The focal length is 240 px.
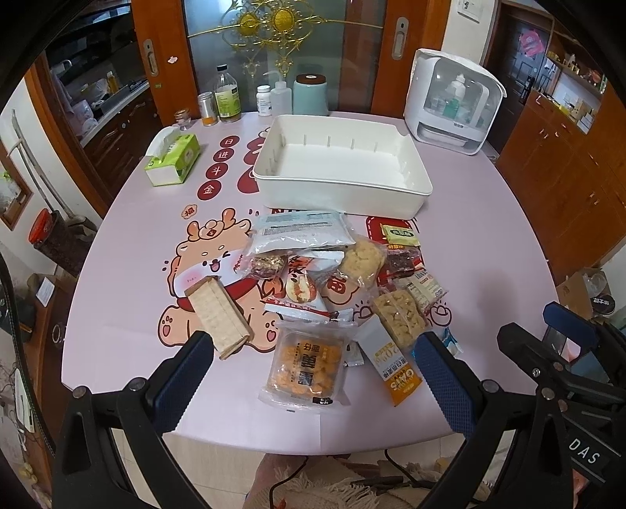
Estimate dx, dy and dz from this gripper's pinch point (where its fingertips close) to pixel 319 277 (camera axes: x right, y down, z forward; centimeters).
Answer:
(1.2, -1.8, 20.1)

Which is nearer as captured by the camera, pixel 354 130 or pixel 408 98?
pixel 354 130

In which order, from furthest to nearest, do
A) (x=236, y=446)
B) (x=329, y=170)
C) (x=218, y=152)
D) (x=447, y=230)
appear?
(x=218, y=152) > (x=329, y=170) > (x=447, y=230) > (x=236, y=446)

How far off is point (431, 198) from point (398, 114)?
0.429m

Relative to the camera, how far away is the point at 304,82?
53.0 cm

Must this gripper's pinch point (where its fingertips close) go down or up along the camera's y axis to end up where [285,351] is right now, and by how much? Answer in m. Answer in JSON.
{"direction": "down", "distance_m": 0.071}

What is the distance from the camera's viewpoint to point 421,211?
0.459m

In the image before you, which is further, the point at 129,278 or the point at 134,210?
the point at 134,210

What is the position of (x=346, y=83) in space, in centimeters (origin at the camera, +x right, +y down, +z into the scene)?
(11.7, -60.4, 62.9)

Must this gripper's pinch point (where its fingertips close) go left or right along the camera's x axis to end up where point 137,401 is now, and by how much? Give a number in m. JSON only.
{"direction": "left", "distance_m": 0.057}

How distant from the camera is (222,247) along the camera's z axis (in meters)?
0.400

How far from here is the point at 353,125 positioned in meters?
0.492

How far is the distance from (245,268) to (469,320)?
384mm

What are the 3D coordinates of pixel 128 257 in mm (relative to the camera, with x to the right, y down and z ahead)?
(-369, -16, 385)

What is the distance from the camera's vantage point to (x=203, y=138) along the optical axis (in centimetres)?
59.0

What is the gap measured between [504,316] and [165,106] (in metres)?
1.166

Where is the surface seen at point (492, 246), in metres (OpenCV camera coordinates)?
(0.402, -0.042, 0.423)

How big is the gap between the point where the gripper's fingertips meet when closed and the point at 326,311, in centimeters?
18.1

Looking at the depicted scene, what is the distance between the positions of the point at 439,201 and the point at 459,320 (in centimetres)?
27.8

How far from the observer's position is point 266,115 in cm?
64.3

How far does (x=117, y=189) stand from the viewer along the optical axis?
108.8cm

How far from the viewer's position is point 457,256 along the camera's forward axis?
0.405m

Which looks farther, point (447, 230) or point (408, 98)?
point (408, 98)

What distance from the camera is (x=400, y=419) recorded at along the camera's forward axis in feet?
0.885

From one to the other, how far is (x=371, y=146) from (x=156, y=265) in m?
0.549

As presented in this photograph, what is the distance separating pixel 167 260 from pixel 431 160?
2.232 ft

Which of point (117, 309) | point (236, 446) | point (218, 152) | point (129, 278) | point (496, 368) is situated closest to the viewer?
point (236, 446)
